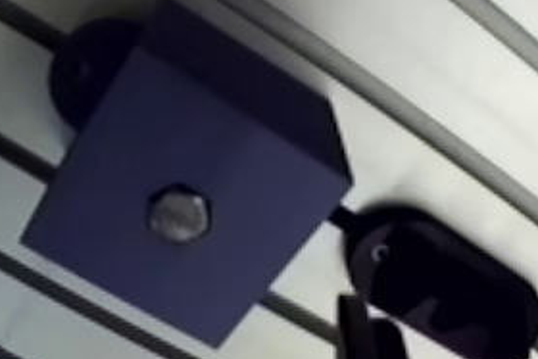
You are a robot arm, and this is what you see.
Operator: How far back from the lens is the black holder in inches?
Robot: About 11 inches from the camera.
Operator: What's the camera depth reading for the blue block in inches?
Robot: It's 8 inches away.
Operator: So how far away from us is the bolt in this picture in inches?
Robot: Around 9 inches.
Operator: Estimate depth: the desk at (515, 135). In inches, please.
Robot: Roughly 11 inches from the viewpoint.
